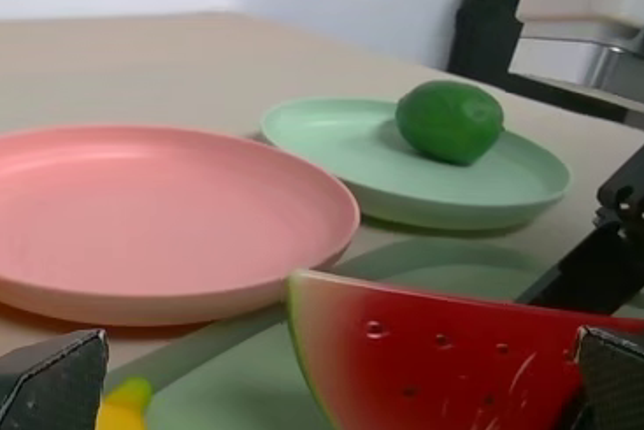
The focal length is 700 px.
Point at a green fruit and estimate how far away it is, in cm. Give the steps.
Pixel: (450, 121)
Edge pixels: (396, 108), (500, 134)
Size in the image = √((500 - 396)² + (134 - 108)²) = 107 px
Actual size ≈ 7.2 cm
Distance = focal length × actual size / size in the image = 700 × 7.2 / 107 = 47.1 cm
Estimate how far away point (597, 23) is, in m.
0.145
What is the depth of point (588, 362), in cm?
10.1
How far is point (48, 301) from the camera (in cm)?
23.7
